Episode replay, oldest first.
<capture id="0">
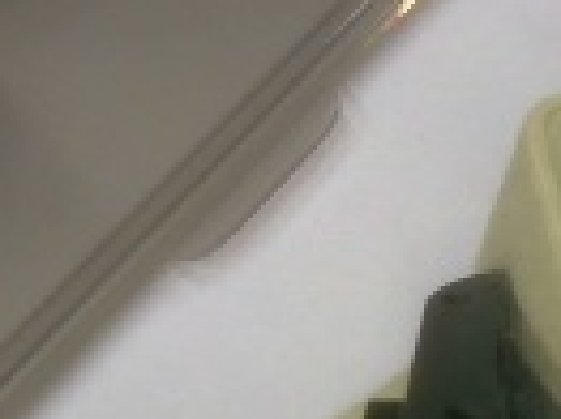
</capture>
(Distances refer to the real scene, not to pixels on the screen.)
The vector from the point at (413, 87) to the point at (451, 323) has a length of 101 mm.
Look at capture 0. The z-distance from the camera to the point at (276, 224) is 182 mm.
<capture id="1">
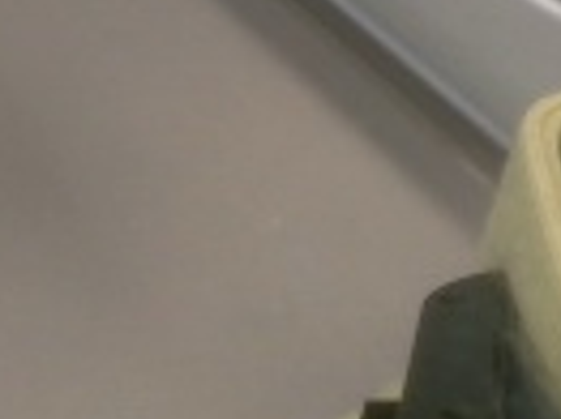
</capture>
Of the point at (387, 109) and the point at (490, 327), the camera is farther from the point at (387, 109).
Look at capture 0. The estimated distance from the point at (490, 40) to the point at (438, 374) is 114 mm.
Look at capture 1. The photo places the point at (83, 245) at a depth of 286 mm.
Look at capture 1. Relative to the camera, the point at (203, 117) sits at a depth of 300 mm.
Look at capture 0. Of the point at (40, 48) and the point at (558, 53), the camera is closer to the point at (558, 53).
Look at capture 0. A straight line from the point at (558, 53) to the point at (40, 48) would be 120 mm long.
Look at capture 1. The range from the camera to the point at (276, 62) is 304 mm.
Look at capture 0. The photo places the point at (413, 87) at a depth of 183 mm.
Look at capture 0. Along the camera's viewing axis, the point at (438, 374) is 80 mm out.
